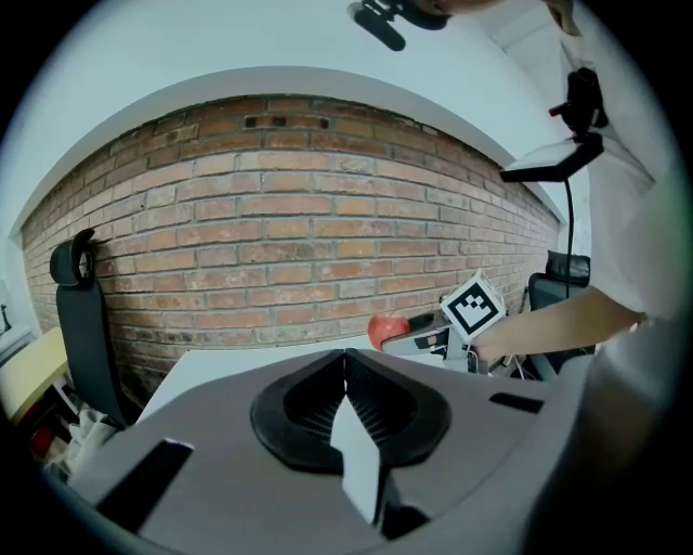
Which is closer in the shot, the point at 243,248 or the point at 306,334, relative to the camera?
the point at 243,248

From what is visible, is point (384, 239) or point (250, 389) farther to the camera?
point (384, 239)

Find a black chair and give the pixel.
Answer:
[77, 326]

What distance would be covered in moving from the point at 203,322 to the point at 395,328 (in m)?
0.503

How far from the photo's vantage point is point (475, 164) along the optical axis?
49.6 centimetres

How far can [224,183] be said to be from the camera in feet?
1.041

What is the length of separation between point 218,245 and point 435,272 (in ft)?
2.214

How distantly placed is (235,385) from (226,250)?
0.398 meters

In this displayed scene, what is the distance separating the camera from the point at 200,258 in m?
0.339

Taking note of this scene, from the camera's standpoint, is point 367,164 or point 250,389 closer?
point 250,389

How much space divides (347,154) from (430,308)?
0.584m

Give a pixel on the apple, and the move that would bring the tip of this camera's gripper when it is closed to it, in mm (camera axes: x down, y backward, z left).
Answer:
(387, 331), offset (43, -156, -65)

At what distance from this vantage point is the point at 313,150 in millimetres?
355

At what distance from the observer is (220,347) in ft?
1.301

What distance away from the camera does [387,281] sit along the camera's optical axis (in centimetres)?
49.5

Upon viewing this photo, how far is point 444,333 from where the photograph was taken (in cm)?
20.2

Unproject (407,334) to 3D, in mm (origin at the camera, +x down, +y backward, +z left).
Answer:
(93, -238, -98)

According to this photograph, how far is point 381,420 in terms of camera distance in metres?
0.070

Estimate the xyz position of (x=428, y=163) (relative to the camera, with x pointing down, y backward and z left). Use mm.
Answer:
(-368, -443, -275)
